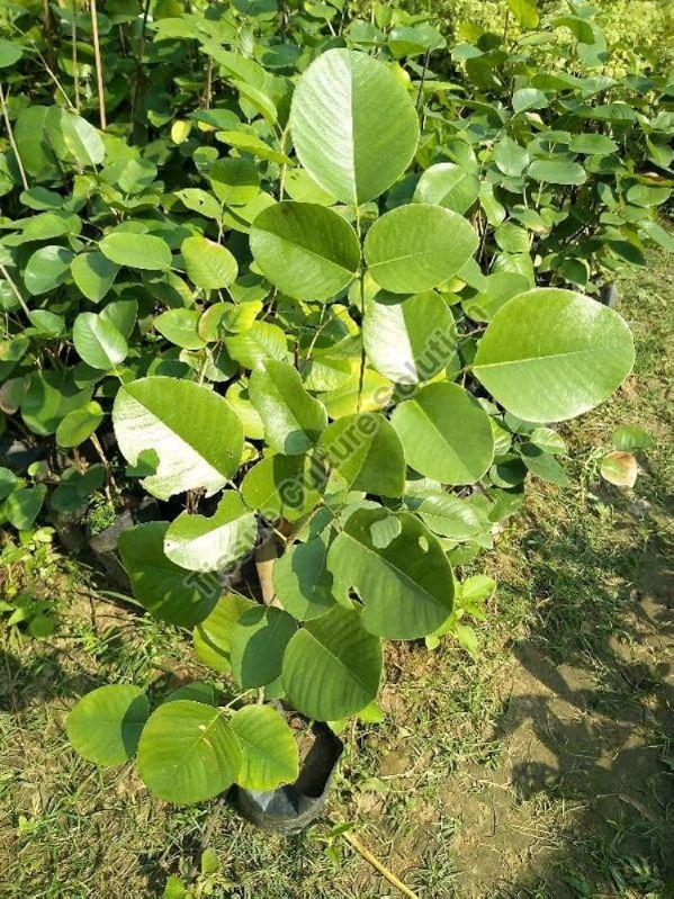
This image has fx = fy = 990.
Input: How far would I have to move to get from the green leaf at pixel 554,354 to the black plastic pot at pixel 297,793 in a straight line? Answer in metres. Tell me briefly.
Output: About 0.702 meters apart.
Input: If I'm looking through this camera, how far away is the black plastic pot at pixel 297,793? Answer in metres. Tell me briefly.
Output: It's roughly 1.180 meters from the lens.
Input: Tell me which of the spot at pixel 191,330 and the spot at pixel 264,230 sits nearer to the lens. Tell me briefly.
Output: The spot at pixel 264,230 is closer to the camera.
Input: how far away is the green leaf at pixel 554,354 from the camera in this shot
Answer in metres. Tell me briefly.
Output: 0.709 meters from the camera.
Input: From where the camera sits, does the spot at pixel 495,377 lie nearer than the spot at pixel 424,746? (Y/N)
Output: Y
